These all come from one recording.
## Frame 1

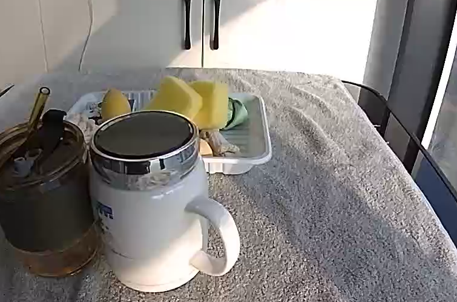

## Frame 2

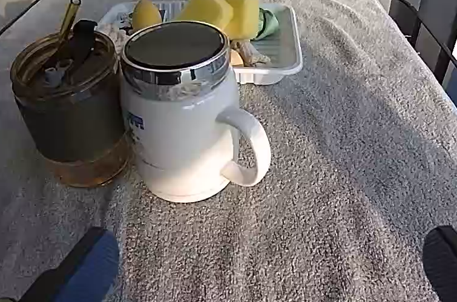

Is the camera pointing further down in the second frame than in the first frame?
Yes
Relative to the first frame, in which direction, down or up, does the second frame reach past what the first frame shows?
Down
